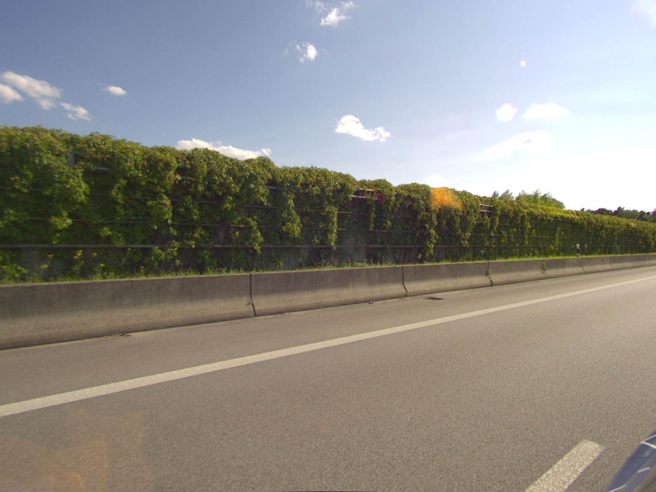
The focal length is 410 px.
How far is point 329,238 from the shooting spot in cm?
1188

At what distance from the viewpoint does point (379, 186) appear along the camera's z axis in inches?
530

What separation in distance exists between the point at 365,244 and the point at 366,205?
126 cm

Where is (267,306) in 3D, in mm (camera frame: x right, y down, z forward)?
(-1263, 1218, 8607)

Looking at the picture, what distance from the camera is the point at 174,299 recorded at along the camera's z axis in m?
7.44

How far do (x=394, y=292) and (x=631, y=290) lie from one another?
832 centimetres

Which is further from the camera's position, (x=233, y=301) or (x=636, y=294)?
(x=636, y=294)

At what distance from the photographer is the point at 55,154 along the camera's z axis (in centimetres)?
772

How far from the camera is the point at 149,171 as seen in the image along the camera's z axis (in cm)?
853

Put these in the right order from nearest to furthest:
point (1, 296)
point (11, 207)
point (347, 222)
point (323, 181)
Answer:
point (1, 296), point (11, 207), point (323, 181), point (347, 222)

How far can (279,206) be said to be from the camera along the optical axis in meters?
10.8

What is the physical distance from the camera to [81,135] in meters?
8.02

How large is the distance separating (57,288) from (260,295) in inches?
143

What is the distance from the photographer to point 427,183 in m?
15.4

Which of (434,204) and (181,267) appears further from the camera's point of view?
(434,204)

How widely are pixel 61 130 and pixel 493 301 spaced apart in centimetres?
1043

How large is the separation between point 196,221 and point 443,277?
7.74m

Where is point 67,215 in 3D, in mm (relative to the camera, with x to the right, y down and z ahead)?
(-5079, -577, 7930)

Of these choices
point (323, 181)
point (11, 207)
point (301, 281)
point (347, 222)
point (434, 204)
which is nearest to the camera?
point (11, 207)

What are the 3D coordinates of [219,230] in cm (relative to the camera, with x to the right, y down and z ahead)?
(-269, -37, 1014)

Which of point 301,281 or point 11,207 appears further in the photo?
point 301,281

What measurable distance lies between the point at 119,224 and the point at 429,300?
7.62 metres

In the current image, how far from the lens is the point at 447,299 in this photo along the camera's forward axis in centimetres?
1103
